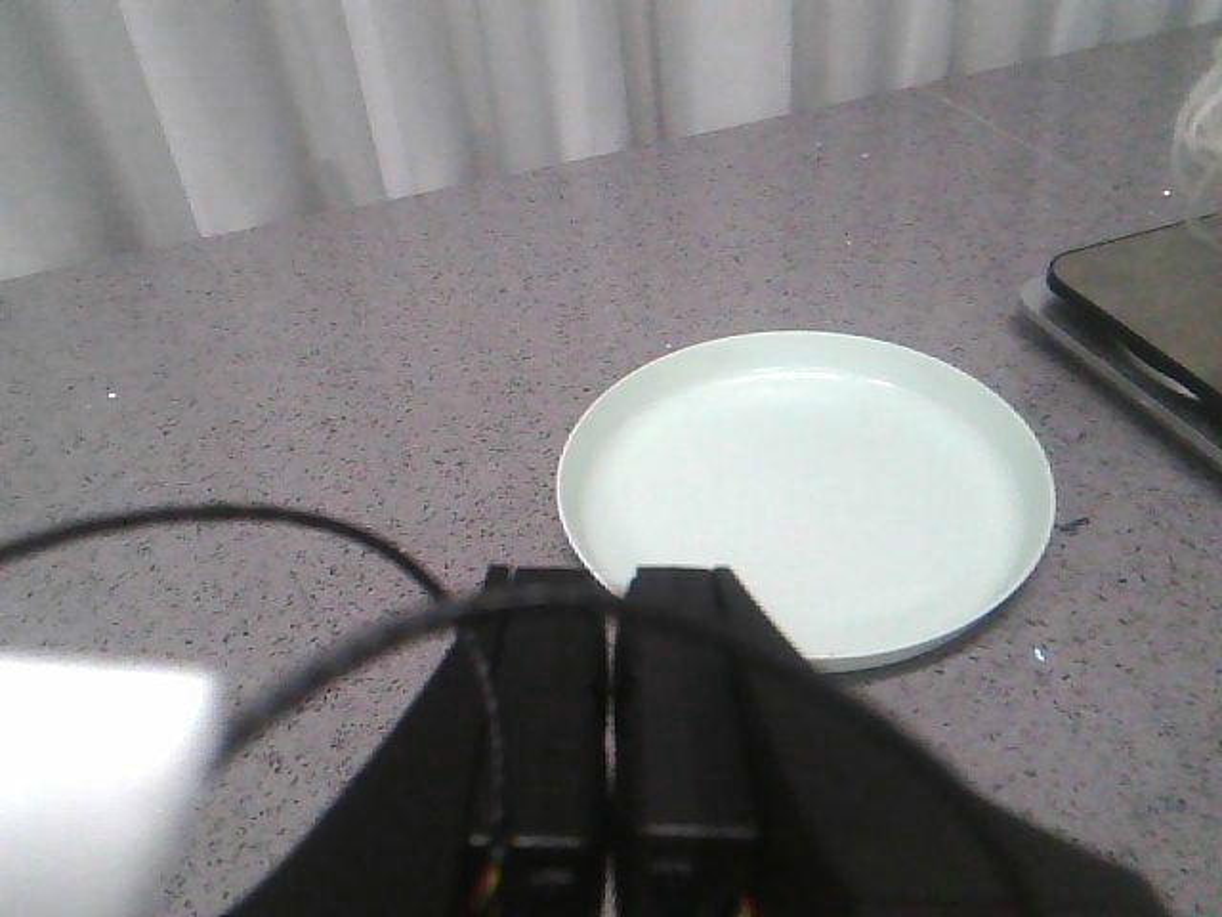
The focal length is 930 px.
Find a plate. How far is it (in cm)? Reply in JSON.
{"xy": [871, 491], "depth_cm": 36.4}
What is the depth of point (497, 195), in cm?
63.3
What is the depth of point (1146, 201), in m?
0.529
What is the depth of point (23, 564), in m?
0.390
